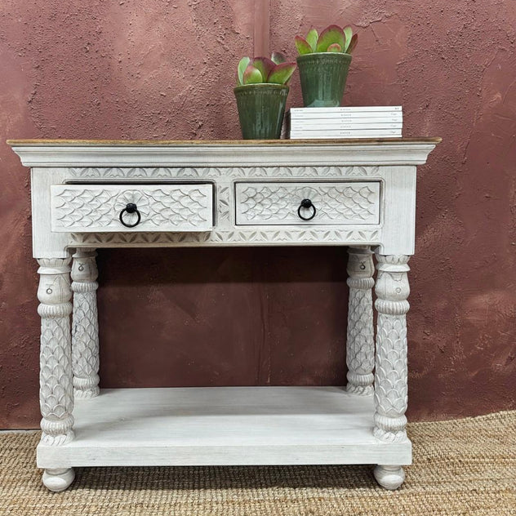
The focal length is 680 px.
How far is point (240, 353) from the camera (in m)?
1.946
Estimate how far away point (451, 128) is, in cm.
191.1
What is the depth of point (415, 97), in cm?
190.4
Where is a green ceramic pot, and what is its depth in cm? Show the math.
Location: (323, 77)
Opposite edges: (316, 105), (330, 53)
Span in pixels = √((330 - 316)² + (105 - 53)²) = 54 px
Real span ≈ 12.9 cm
Depth = focal length · real span / span in pixels = 680 · 12.9 / 54 = 162.4 cm
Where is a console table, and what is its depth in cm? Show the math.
Location: (224, 217)
Opposite edges: (41, 299), (407, 292)
Span in pixels = √((407 - 41)² + (299 - 292)²) = 366 px
Real span ≈ 82.8 cm
Depth = focal length · real span / span in pixels = 680 · 82.8 / 366 = 153.8 cm
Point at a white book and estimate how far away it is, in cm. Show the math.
Location: (344, 110)
Opposite edges: (290, 110), (401, 109)
Span in pixels = √((401 - 290)² + (110 - 109)²) = 111 px
Real span ≈ 25.5 cm
Depth = focal length · real span / span in pixels = 680 · 25.5 / 111 = 156.2 cm
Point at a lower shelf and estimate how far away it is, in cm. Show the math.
Location: (223, 429)
Opposite edges: (40, 445), (409, 442)
Span in pixels = √((409 - 40)² + (445 - 442)²) = 369 px
Real span ≈ 87.8 cm
Depth = focal length · real span / span in pixels = 680 · 87.8 / 369 = 161.8 cm
